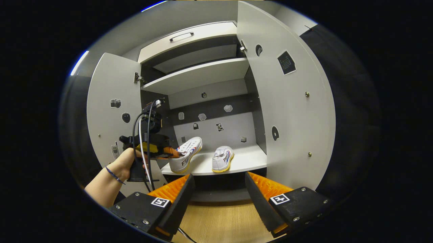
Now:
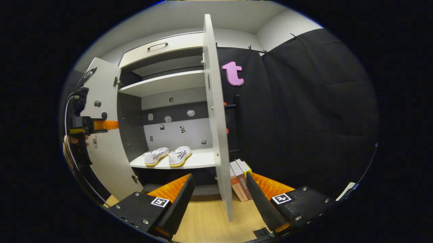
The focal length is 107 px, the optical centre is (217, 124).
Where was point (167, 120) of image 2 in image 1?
[201, 118]
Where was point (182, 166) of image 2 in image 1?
[228, 170]
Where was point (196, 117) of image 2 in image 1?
[234, 113]
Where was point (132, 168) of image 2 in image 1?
[164, 176]
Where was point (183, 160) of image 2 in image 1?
[229, 164]
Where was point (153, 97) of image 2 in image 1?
[182, 93]
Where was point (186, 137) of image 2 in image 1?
[224, 135]
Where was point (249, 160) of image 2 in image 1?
hidden
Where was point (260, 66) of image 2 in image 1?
hidden
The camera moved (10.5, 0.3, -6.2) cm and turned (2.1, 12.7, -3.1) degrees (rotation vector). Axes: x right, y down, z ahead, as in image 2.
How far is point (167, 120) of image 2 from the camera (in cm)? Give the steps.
In image 1: (201, 118)
Lens distortion: small
Corrected for the turn = (201, 118) rotated by (-2.1, -12.7, 3.1) degrees = (176, 120)
Parallax in x = 176 − 167 = 9 px, too small to triangulate
Depth by eye ≈ 67.5 cm
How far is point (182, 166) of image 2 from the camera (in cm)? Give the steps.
In image 1: (228, 170)
Lens distortion: too large to triangulate
Depth by eye ≈ 42.6 cm
